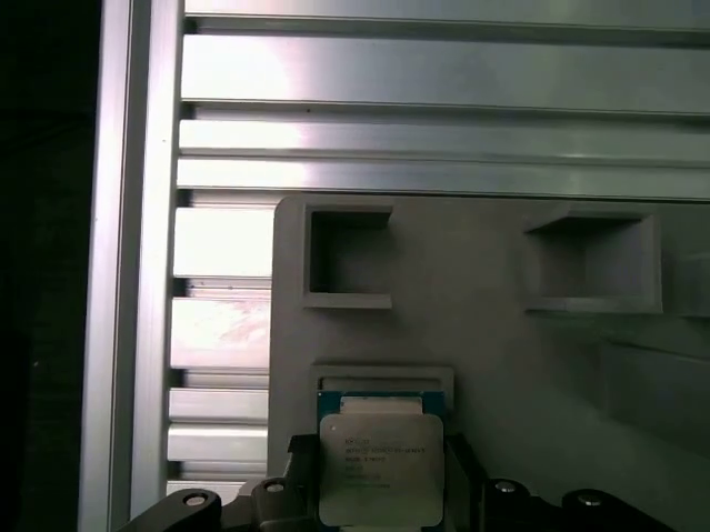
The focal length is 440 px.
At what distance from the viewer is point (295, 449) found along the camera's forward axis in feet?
0.470

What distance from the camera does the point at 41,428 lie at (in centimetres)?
98.5

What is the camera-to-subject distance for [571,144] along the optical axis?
20.1cm

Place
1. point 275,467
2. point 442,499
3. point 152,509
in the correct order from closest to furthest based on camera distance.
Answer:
point 152,509 → point 442,499 → point 275,467

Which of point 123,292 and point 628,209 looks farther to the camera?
point 123,292

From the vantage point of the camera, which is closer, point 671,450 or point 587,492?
point 587,492

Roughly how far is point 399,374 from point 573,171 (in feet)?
0.398

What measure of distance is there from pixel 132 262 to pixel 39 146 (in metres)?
1.080

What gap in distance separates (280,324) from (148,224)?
0.245 ft

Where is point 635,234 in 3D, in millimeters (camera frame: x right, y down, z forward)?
(101, -11, 158)

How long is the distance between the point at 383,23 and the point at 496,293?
13.3 cm

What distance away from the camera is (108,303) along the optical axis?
192mm

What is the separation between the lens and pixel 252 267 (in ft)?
0.641

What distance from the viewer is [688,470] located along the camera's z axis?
18.7cm

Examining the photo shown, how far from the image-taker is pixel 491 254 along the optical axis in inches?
7.51

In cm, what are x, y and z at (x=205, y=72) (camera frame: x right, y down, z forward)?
(-6.8, -8.8, 19.9)

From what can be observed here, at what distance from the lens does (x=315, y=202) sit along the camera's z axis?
15.2cm

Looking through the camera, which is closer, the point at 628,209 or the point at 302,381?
the point at 628,209

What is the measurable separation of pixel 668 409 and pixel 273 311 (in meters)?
0.151

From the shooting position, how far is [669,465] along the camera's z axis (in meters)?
0.187

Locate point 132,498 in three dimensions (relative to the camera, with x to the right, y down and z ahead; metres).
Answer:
(-0.097, 0.101, 0.189)

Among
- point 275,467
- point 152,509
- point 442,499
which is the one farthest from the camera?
point 275,467

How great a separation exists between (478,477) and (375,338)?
0.074 metres
